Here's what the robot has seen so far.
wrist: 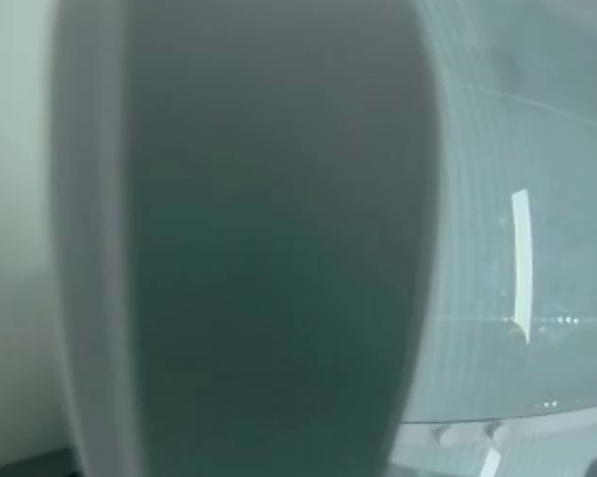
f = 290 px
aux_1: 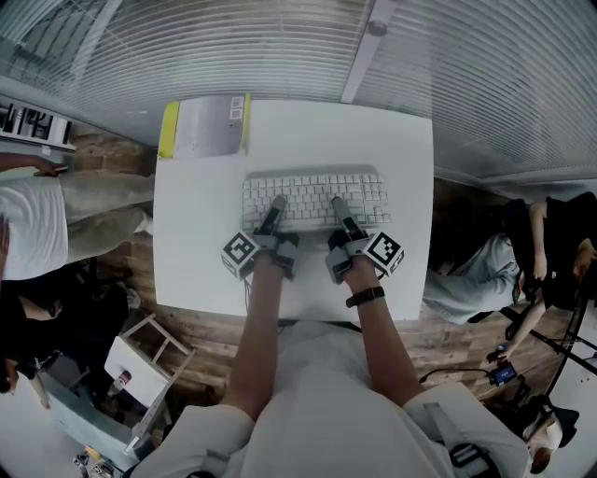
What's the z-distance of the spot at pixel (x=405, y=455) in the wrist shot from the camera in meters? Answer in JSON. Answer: {"answer_m": 0.348}
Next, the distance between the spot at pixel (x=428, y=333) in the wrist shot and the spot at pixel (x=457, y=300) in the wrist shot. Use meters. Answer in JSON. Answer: {"answer_m": 0.059}
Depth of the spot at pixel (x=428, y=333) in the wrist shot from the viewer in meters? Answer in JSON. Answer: {"answer_m": 0.378}
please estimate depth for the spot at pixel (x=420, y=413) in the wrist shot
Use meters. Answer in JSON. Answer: {"answer_m": 0.360}
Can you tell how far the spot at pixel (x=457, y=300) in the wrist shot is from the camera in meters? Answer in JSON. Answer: {"answer_m": 0.385}
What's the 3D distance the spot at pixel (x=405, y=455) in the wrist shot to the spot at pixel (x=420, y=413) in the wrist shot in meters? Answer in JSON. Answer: {"answer_m": 0.067}
